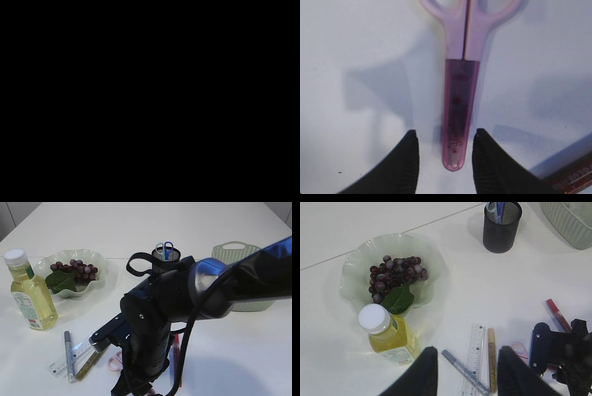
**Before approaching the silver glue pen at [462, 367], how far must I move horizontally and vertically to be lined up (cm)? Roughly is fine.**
1 to the left, 24 down

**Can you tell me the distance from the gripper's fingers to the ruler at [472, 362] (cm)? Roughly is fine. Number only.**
41

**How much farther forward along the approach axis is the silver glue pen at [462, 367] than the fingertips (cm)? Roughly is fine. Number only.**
32

